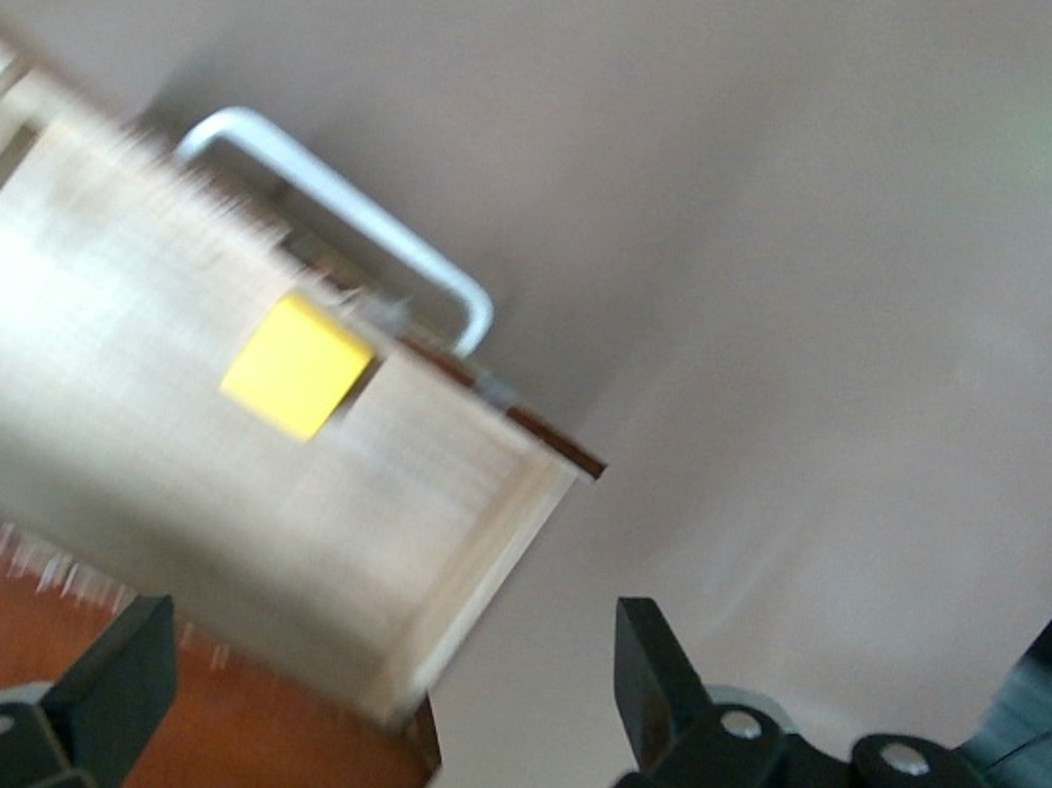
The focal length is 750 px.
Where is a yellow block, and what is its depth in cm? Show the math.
Location: (297, 366)
Edge pixels: (261, 417), (331, 320)
Apparent size = sqrt((331 - 261)^2 + (417 - 320)^2) = 120 px
Physical size ≈ 5.7 cm
Distance = focal length * physical size / apparent size = 750 * 5.7 / 120 = 35.6 cm
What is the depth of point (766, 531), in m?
0.577
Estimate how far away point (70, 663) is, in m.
0.299
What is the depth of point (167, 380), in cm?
38.4
